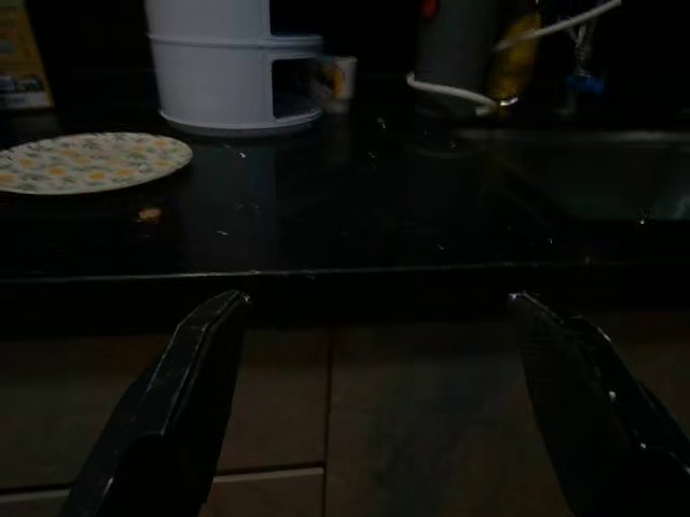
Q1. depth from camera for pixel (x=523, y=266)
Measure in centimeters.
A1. Depth: 28.2 cm.

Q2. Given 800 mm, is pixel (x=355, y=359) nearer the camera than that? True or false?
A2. True

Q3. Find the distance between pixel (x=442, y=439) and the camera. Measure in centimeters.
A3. I'd estimate 38.7 cm.

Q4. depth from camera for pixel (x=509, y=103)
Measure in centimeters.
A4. Its depth is about 76.6 cm.

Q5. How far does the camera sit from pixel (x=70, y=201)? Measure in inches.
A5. Somewhere near 13.6 in.

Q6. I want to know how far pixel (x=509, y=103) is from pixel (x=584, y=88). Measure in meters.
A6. The distance is about 0.118 m.

